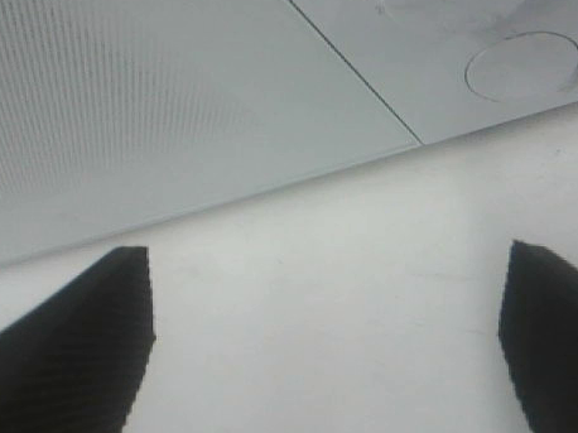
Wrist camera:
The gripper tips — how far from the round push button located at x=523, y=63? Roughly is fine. My estimate: 11 centimetres.
